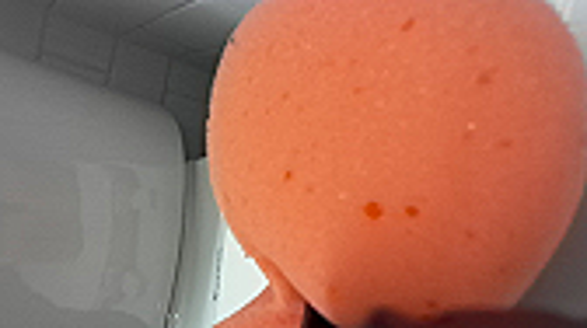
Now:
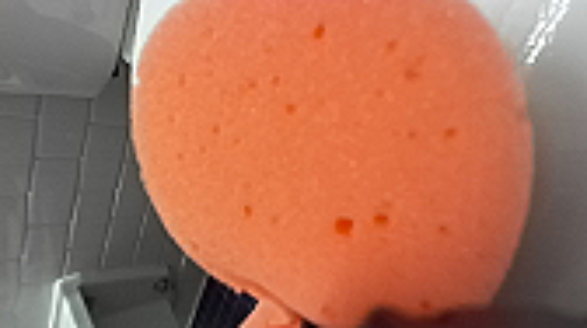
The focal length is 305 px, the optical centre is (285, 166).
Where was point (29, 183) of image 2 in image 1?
out of view
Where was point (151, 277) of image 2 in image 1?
out of view
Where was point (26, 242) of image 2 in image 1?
out of view
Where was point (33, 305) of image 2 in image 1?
out of view
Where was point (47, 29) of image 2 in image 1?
out of view
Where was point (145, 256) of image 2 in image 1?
out of view
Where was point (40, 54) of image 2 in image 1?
out of view
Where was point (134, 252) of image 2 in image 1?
out of view
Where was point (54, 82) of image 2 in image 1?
out of view
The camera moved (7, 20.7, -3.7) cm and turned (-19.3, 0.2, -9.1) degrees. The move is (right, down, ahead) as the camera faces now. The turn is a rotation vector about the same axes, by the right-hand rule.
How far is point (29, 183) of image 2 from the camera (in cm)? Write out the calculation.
Same point in image 1: out of view, so can't triangulate
Depth by eye ≈ 58.1 cm
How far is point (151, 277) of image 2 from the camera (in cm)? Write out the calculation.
Same point in image 1: out of view, so can't triangulate
Depth by eye ≈ 85.0 cm
